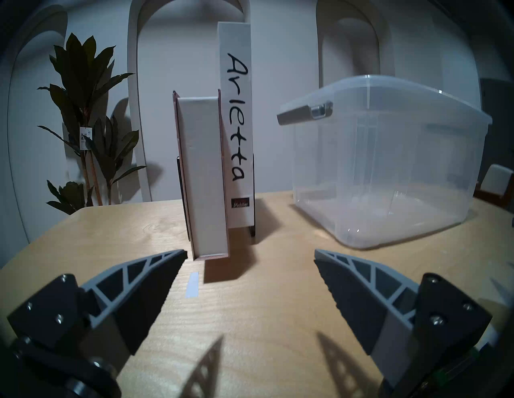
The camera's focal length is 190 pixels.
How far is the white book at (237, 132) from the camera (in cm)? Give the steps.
True size: about 27.0 cm
Edges: (233, 22), (241, 227)
Size in the image = sqrt((241 - 233)^2 + (227 - 22)^2) = 205 px
Distance from the camera = focal length * true size / size in the image = 190 * 27.0 / 205 = 25.0 cm
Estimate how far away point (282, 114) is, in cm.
35.1
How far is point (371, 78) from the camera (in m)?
0.193
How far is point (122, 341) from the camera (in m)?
0.061
